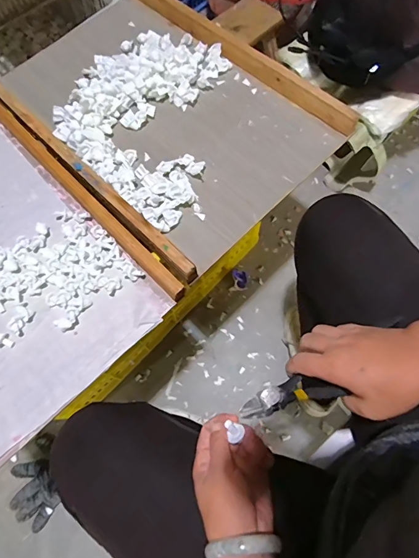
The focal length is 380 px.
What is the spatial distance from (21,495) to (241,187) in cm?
79.0

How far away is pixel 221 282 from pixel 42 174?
1.667ft

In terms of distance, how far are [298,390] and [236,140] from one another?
0.436m

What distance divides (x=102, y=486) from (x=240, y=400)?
1.661 feet

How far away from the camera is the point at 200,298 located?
955 mm

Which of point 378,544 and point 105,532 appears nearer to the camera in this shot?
point 378,544

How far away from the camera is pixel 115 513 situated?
16.93 inches

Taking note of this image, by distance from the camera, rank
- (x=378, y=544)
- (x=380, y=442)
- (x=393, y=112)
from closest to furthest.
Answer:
(x=378, y=544), (x=380, y=442), (x=393, y=112)

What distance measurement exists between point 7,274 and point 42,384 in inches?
6.85

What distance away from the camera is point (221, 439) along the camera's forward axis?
410mm

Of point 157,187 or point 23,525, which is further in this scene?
point 23,525

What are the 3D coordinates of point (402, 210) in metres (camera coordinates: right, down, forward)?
(0.516, -0.188, 1.047)

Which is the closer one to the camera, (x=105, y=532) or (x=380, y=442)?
(x=380, y=442)

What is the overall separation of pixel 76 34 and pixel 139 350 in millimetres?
709

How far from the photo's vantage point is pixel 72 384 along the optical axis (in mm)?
530

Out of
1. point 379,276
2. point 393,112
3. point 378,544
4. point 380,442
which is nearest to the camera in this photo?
point 378,544

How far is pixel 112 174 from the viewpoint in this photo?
0.612m

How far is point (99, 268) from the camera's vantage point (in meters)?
0.565

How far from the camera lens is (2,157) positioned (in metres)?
0.645

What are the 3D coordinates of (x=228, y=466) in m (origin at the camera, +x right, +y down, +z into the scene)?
(0.018, 0.183, 0.396)

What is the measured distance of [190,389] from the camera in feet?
2.987

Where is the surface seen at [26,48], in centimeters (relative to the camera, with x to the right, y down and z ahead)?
(-58.8, -74.2, 114.9)

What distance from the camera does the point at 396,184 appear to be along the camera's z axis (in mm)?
1062
